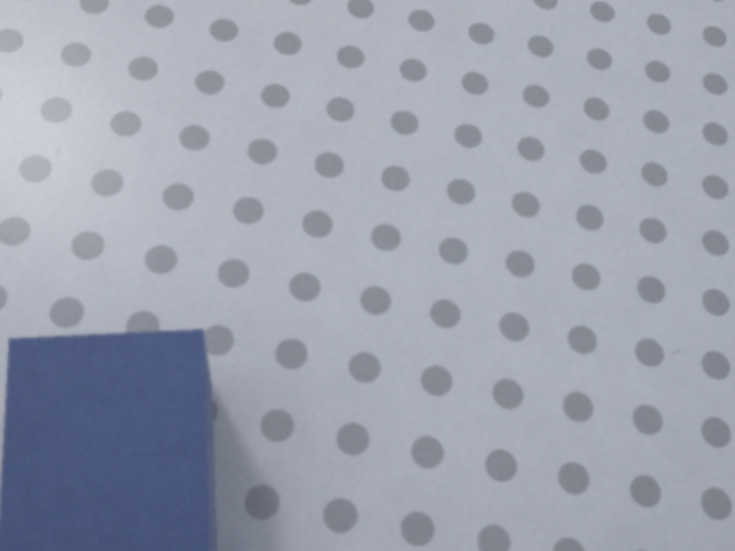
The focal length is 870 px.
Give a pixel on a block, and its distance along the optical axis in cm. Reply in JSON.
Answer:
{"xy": [107, 476], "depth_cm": 14.3}

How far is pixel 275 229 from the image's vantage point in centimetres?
20.3

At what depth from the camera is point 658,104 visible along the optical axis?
0.759 ft

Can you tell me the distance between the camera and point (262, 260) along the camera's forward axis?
7.84 inches

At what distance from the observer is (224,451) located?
181mm

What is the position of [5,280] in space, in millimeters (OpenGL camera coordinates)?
(-78, -1, -190)

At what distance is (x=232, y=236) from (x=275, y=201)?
0.53 inches

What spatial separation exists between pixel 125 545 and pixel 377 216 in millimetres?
98

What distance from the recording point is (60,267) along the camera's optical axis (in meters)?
0.193

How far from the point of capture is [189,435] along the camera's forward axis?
0.485 feet

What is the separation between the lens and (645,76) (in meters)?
0.235

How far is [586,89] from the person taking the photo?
0.756ft

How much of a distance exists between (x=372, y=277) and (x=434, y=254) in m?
0.016

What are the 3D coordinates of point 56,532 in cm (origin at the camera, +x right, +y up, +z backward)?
(-5.0, -4.1, -13.9)
